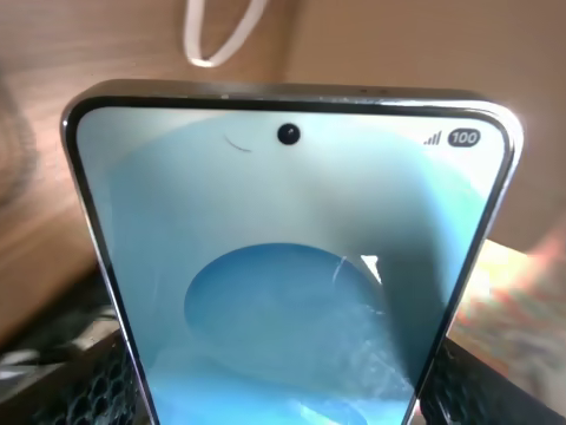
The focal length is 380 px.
[request] What distance is the phone at (288, 296) from the camera at (m)?
[reply] 0.077
[request] Which is at a greater distance from the camera, pixel (51, 239) or pixel (487, 117)?
[reply] pixel (51, 239)
[request] depth of pixel (83, 249)
Use m.
[reply] 0.449
[request] Checking: how far is pixel (408, 125) from my camera right now (m)?
[reply] 0.061
[request] What is the depth value of pixel (28, 374) (m)?
[reply] 0.408
[request] Can you measure the phone at (288, 296) to pixel (487, 117) (m)?
[reply] 0.048
[request] Tell which is farther away: pixel (211, 335) or pixel (288, 67).
[reply] pixel (288, 67)
